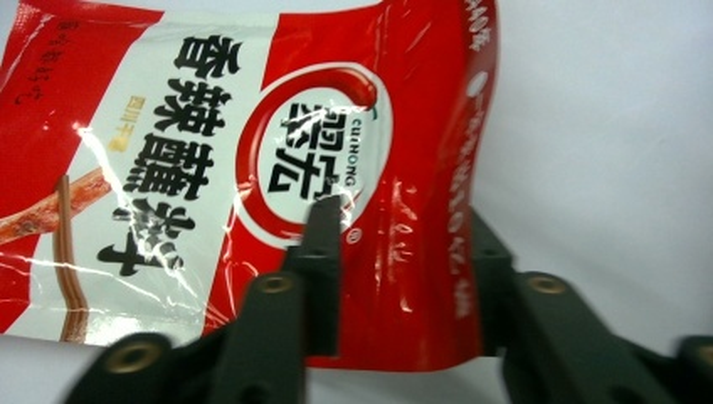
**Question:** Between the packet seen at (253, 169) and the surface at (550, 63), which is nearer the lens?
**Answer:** packet seen at (253, 169)

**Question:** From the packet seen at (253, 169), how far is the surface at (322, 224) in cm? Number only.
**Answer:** 6

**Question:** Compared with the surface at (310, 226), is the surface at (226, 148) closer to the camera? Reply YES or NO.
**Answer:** NO

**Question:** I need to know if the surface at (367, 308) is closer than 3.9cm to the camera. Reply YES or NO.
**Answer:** NO

